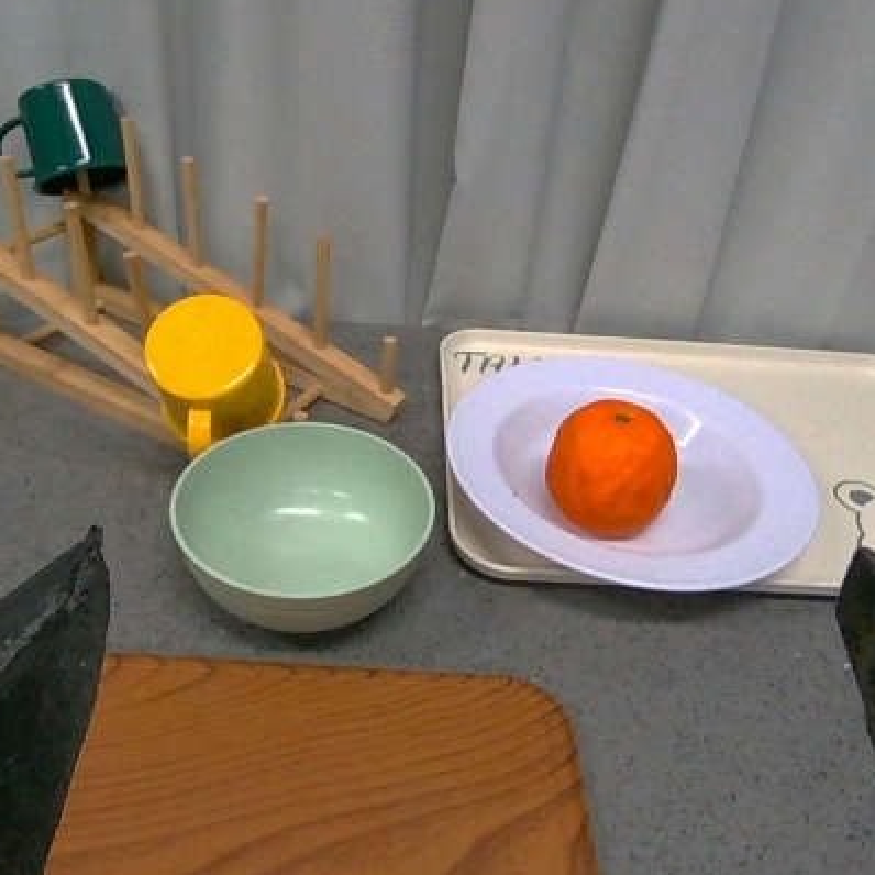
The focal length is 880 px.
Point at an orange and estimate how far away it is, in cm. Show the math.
Position in the image: (614, 462)
Edges: (589, 530), (636, 404)
Apparent span = √((636 - 589)² + (530 - 404)²) = 134 px
Actual span ≈ 7.9 cm
Depth = focal length × actual span / apparent span = 880 × 7.9 / 134 = 51.9 cm
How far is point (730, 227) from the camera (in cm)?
68.7
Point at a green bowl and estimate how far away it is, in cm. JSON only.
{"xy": [302, 522], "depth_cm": 50.8}
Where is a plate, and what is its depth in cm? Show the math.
Position in the image: (735, 522)
Edges: (447, 428), (816, 520)
Apparent span = √((816 - 447)² + (520 - 428)²) = 380 px
Actual span ≈ 22.8 cm
Depth = focal length × actual span / apparent span = 880 × 22.8 / 380 = 52.8 cm
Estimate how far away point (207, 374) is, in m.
0.49
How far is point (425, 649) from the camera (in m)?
0.45
